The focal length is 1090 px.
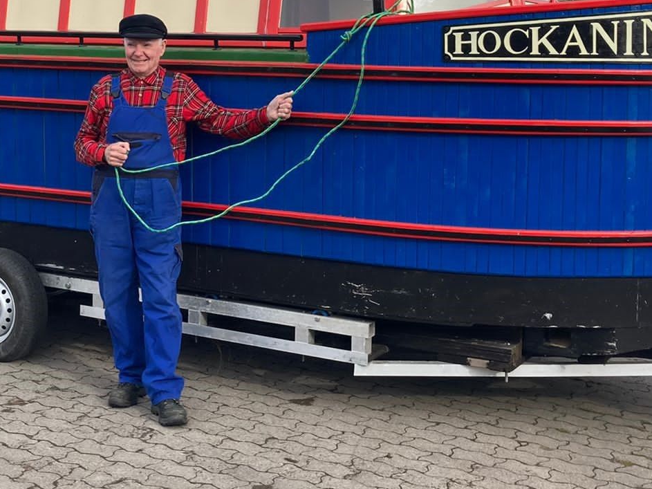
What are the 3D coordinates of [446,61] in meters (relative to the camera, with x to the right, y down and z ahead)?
(0.57, -0.86, 5.13)

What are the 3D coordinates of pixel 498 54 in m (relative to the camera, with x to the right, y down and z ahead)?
(0.79, -0.88, 5.03)

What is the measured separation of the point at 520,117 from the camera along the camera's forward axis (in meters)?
5.06

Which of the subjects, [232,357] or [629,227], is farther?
[232,357]

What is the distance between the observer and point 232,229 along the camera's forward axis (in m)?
5.86

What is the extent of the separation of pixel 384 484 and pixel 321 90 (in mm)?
1938

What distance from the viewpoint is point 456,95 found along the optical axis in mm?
5149

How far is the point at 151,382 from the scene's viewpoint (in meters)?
5.43

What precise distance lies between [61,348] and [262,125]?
7.48 ft

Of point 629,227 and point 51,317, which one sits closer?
point 629,227

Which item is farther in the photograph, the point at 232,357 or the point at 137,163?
the point at 232,357

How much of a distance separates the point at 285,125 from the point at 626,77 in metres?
1.67

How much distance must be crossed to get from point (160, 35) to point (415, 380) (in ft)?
8.16

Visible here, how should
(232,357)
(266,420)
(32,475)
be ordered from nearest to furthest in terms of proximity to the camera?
(32,475) → (266,420) → (232,357)

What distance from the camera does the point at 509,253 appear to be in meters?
5.21

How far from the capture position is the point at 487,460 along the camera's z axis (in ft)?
16.9

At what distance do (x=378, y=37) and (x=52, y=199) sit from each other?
2.26m

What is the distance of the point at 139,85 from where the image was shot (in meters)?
5.43

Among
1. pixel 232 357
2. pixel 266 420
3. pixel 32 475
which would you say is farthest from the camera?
pixel 232 357

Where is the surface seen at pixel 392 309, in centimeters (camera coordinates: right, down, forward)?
(33, 32, 548)

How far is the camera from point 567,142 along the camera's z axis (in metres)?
5.04

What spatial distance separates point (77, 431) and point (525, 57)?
279 centimetres

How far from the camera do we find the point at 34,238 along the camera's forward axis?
646cm
